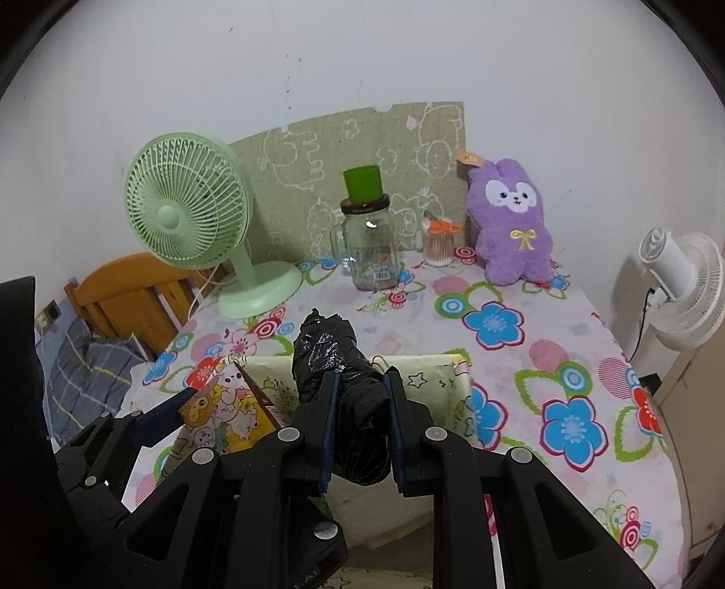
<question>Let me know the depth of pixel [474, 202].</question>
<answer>Roughly 39.5 centimeters.</answer>
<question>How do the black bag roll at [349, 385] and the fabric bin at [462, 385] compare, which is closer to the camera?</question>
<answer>The black bag roll.</answer>
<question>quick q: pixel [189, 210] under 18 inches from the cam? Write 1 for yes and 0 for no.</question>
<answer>1</answer>
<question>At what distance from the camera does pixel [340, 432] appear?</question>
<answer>Roughly 10.2 centimeters.</answer>
